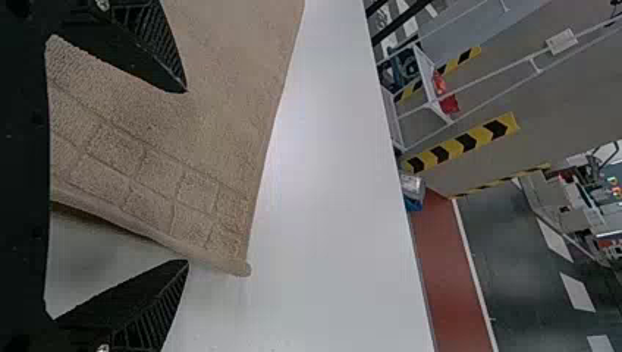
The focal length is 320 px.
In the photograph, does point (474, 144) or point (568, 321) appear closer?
point (474, 144)

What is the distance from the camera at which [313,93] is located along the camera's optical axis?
15.59 inches

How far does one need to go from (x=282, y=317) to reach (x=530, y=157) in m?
2.574

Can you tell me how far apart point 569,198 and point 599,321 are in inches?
88.57

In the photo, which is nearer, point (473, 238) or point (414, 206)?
point (414, 206)

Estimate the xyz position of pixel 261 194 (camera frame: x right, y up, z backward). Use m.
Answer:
(-0.046, -0.017, -0.274)

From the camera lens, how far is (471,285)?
2.445 meters

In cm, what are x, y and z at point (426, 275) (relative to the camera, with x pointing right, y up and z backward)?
(71.6, -65.1, -205.9)

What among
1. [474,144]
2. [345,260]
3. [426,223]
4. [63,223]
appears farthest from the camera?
[426,223]

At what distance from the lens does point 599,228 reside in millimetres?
8473

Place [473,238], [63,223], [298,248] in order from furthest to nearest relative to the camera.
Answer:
[473,238], [298,248], [63,223]

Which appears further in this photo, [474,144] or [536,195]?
[536,195]

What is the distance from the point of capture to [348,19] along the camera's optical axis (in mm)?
576

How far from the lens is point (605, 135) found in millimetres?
2069

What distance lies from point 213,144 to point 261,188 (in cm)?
5.5

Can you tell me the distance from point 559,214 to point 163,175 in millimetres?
7944

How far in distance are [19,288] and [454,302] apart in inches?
97.01

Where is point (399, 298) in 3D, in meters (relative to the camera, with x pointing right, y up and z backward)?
(0.094, -0.139, -0.357)

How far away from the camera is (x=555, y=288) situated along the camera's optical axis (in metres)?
4.475

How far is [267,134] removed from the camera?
30.3 centimetres

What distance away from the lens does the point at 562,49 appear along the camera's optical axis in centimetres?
181.3

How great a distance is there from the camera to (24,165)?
0.091 meters

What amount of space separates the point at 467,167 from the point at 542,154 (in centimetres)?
50.4
